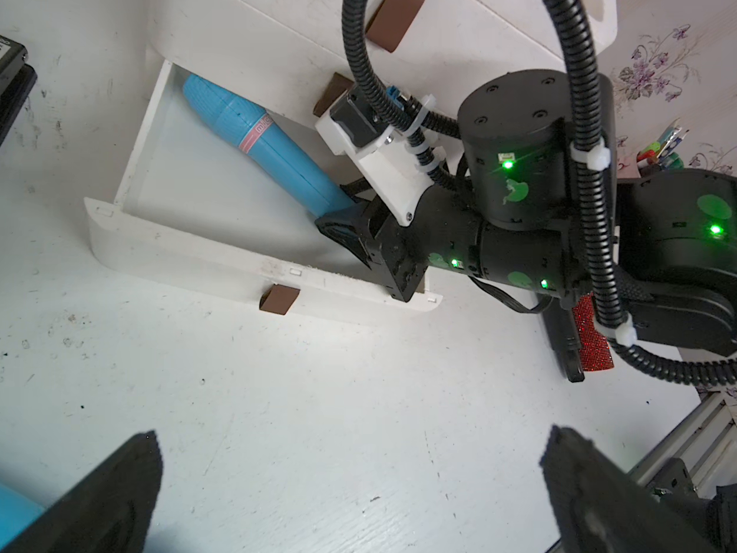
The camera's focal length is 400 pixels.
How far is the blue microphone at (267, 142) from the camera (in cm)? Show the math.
Actual size ≈ 3.3 cm
Edge pixels: (252, 160), (280, 128)
Size in the image = √((280 - 252)² + (160 - 128)²) = 43 px
Depth = focal length × actual size / size in the image = 400 × 3.3 / 43 = 30.7 cm
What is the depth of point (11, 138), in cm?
28.9
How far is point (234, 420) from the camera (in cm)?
30.0
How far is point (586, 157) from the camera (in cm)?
16.5
